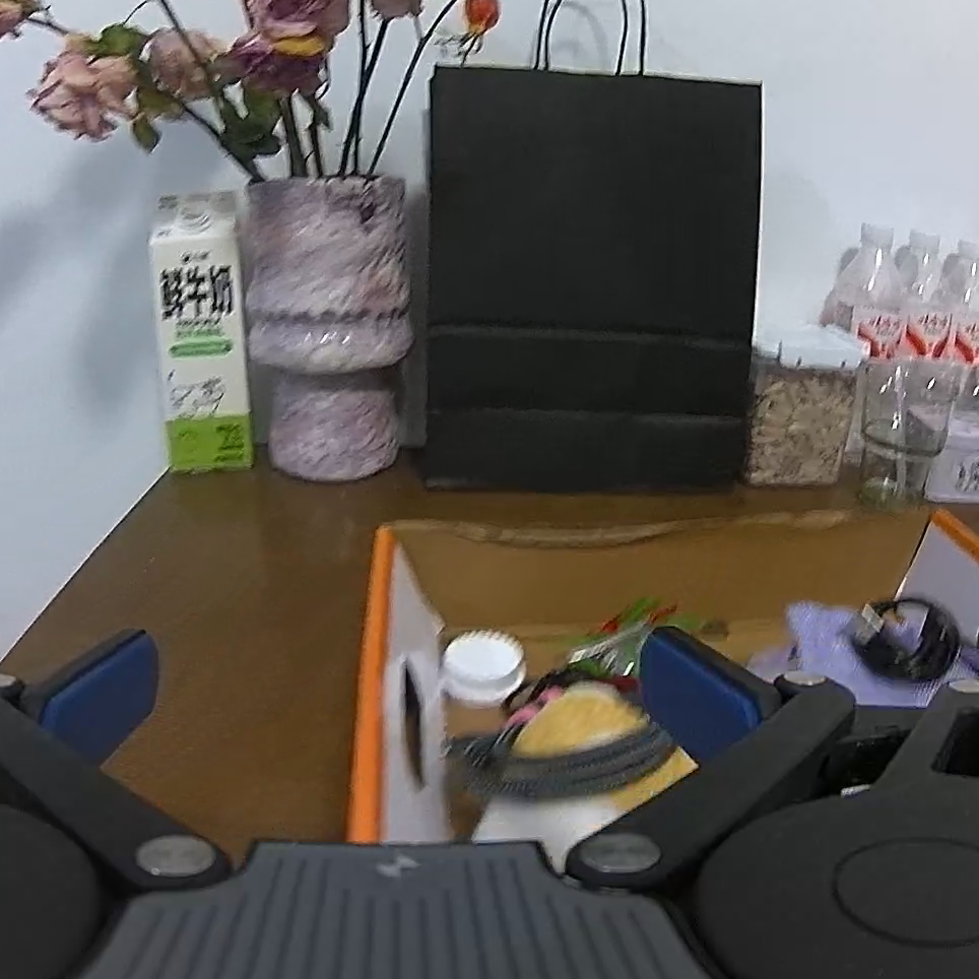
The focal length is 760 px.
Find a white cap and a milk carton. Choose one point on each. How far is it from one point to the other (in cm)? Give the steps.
White cap: at (482, 663), depth ≈ 35.3 cm
Milk carton: at (194, 227), depth ≈ 57.4 cm
Difference in the image plane ≈ 34.6 cm
Depth difference = 57.4 - 35.3 = 22.1 cm
Straight-line distance = √(difference in the image plane² + depth difference²) = √(34.6² + 22.1²) = 41.1 cm
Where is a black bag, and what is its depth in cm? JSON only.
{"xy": [595, 209], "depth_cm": 52.5}
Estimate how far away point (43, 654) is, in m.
0.383
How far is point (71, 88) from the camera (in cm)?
40.7
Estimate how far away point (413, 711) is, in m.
0.289
